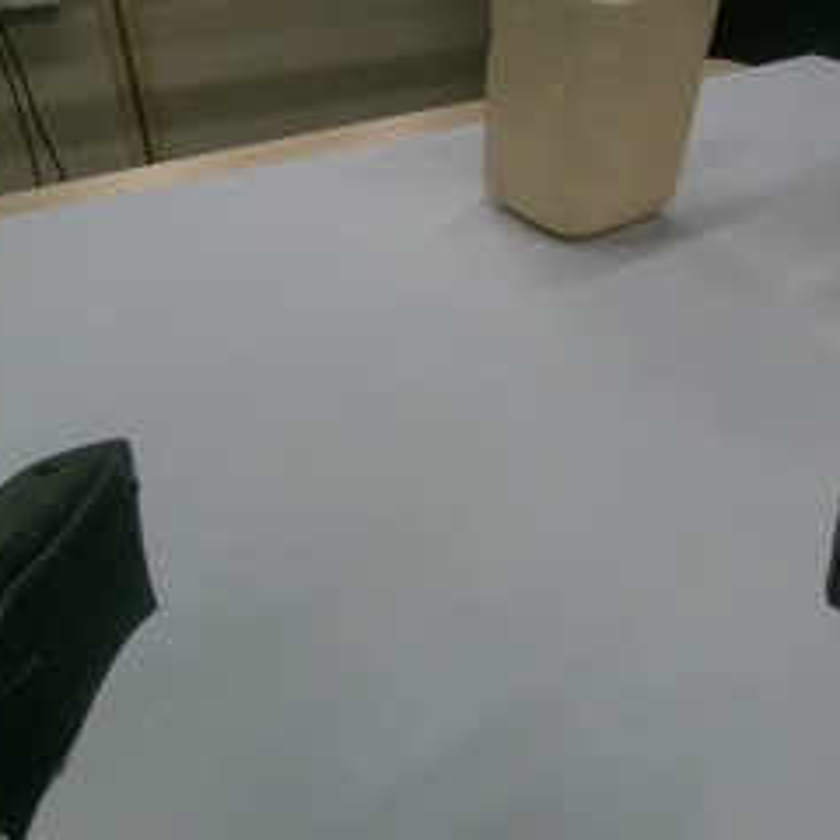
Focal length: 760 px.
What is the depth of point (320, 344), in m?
0.304
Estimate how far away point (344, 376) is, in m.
0.287
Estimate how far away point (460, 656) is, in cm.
19.4
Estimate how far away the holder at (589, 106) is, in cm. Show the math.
Actual span ≈ 9.7 cm
Opposite edges: (484, 119), (691, 119)
Span in the image = 691 - 484 = 207 px
Distance from the camera = focal length · actual span / span in the image = 760 · 9.7 / 207 = 35.6 cm
